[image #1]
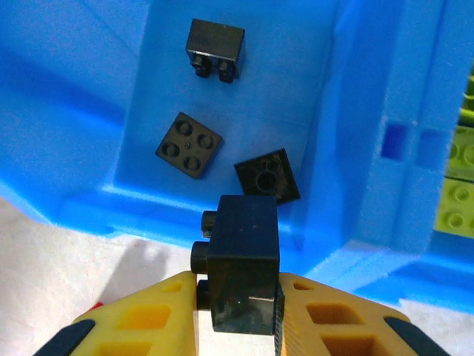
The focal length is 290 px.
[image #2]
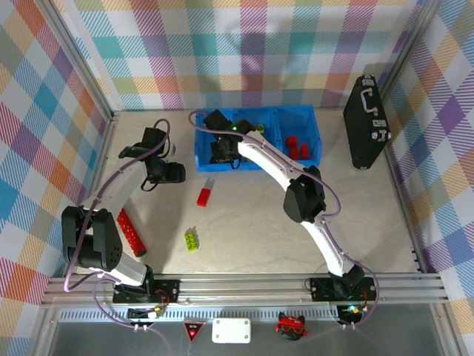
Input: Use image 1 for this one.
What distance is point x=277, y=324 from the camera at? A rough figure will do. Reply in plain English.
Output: 8 cm, roughly.
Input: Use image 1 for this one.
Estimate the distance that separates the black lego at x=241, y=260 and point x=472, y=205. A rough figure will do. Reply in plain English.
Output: Somewhere around 17 cm.
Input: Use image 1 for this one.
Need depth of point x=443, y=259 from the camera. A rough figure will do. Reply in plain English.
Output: Approximately 19 cm.
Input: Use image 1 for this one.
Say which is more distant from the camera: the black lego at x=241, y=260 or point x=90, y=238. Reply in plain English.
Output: Point x=90, y=238, I'd say.
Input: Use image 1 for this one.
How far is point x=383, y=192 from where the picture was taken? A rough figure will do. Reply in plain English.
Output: It's roughly 9 cm from the lens.
